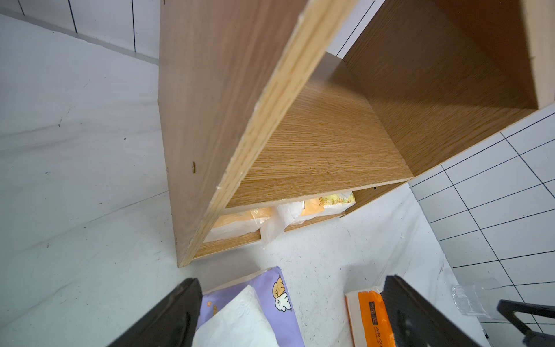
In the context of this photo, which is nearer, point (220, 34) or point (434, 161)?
point (220, 34)

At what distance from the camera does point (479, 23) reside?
21.6 centimetres

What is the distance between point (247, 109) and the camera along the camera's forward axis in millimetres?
65

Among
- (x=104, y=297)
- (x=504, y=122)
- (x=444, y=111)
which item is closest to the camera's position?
(x=104, y=297)

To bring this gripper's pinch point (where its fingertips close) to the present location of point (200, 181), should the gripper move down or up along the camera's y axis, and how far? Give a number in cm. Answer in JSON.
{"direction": "up", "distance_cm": 4.6}

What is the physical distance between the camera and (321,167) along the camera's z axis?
200 millimetres

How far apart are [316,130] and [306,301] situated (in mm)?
243

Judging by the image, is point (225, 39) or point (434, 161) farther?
point (434, 161)

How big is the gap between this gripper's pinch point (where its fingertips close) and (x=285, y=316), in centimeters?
15.6

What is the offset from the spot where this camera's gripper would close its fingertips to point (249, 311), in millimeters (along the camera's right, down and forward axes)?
(-35, 74, 93)

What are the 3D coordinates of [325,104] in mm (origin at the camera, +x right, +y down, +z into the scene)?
(56, -90, 269)

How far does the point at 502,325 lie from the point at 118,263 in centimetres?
87.5

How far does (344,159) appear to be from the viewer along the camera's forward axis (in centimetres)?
23.1

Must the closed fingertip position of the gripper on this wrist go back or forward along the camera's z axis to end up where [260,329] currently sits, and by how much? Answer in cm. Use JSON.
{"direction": "forward", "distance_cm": 9.0}

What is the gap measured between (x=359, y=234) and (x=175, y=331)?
421 mm

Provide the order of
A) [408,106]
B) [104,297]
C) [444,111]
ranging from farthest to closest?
[408,106] → [444,111] → [104,297]

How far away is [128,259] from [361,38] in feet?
1.59

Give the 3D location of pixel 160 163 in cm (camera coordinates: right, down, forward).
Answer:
(-18.2, -1.5, 28.5)

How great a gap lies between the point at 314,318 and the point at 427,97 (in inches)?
13.97

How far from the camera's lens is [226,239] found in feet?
0.86

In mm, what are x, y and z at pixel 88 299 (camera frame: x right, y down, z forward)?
(-193, 115, 190)

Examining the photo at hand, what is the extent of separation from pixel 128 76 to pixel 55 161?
0.560 feet

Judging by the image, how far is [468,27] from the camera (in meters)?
0.23

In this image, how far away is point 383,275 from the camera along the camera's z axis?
41.4cm

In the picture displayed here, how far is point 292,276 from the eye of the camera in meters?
0.31

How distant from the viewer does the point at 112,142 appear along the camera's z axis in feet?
0.88

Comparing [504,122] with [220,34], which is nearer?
[220,34]
